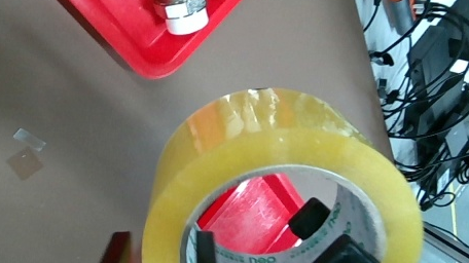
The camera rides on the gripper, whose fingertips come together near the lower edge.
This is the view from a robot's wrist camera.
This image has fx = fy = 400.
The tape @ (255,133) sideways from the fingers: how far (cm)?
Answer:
right: 3.3
